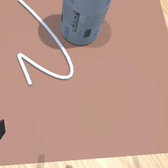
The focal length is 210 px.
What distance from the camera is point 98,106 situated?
320 mm

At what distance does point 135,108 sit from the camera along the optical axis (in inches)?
12.92

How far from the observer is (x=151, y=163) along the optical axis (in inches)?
12.03

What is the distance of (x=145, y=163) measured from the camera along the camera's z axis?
30.4cm

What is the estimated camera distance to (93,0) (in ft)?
0.808

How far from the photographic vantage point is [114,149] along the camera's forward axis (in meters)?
0.304

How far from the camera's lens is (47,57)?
13.12 inches

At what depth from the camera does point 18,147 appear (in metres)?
0.285
